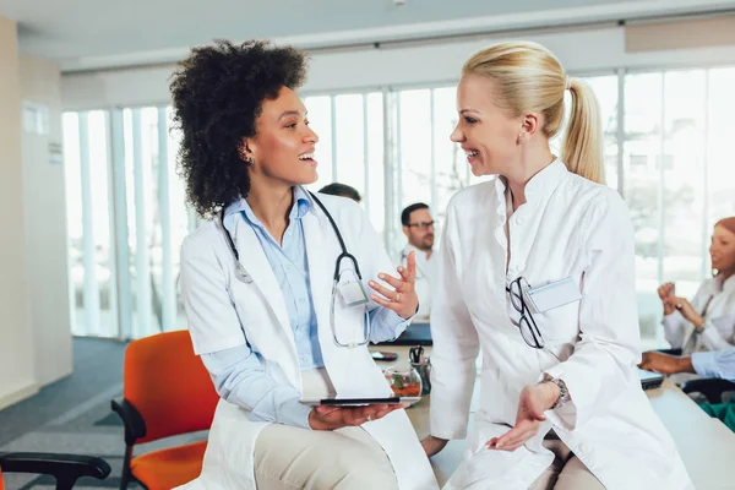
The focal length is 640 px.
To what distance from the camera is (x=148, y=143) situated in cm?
677

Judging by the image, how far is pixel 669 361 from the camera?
2.61 metres

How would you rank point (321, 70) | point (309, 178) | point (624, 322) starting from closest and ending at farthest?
point (624, 322)
point (309, 178)
point (321, 70)

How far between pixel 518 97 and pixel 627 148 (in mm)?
4519

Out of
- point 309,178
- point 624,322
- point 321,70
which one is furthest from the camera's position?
point 321,70

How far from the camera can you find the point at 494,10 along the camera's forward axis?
4.94 m

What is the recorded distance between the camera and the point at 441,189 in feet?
19.5

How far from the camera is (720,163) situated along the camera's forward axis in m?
5.27

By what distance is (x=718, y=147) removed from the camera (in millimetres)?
5254

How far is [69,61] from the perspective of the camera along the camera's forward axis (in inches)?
260

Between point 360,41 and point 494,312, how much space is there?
16.3 feet

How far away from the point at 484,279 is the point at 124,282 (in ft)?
20.5

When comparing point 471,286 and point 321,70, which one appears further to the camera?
point 321,70

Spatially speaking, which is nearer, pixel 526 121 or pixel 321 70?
pixel 526 121

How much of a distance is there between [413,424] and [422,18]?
13.4 ft

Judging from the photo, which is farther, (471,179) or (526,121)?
(471,179)

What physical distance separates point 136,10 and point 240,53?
11.1 ft

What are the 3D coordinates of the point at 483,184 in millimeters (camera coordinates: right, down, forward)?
(290, -152, 1602)

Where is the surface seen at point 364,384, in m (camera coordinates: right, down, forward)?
(-0.01, 0.35, 1.61)

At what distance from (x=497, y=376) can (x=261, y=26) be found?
4.44 meters

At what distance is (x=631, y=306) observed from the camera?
4.42 feet

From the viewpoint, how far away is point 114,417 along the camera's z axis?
4.52m

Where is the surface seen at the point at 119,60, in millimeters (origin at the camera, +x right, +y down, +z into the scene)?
(-2575, -1914, 6633)
